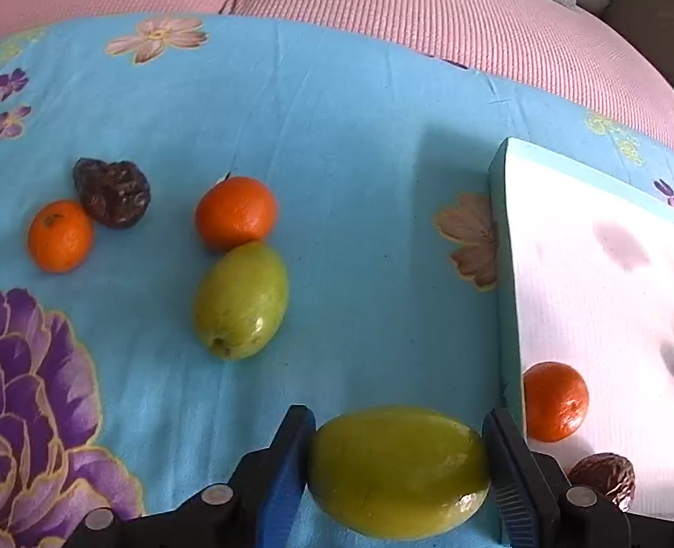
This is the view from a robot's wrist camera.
In this picture, how far from the camera is the green fruit at x=398, y=473?
approx. 8.7 cm

What's farther from the viewpoint: the surface at x=113, y=317 or the surface at x=639, y=320?
the surface at x=639, y=320

Need the farther of the surface at x=616, y=498 and the tray at x=506, y=263 from the camera.
the tray at x=506, y=263

What is the distance between the camera and the dark date at x=112, y=193?
approx. 17.5 cm

How far off is the surface at x=231, y=512 from whoever took this picture?
approx. 6.9 cm

